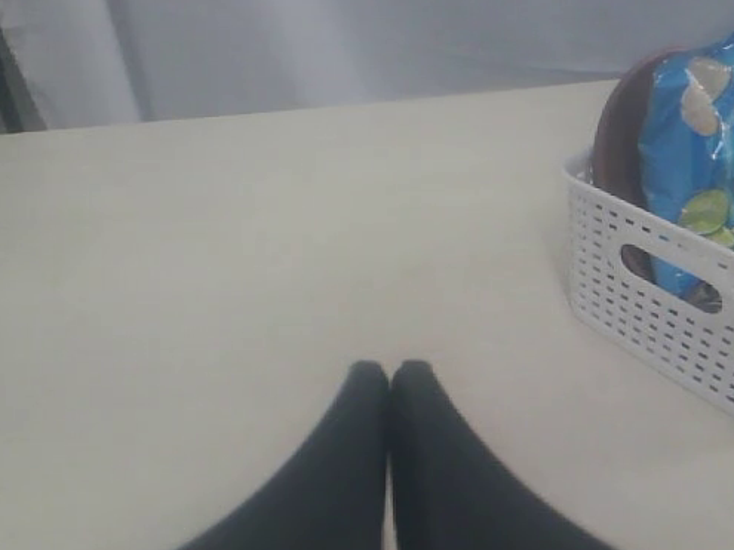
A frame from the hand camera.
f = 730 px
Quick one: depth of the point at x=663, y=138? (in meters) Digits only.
0.340
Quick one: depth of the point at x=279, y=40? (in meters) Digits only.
0.764
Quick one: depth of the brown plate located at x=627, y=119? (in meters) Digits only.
0.360
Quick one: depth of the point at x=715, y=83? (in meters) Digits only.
0.329
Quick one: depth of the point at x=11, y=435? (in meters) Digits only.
0.392
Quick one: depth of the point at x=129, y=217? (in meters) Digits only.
0.556
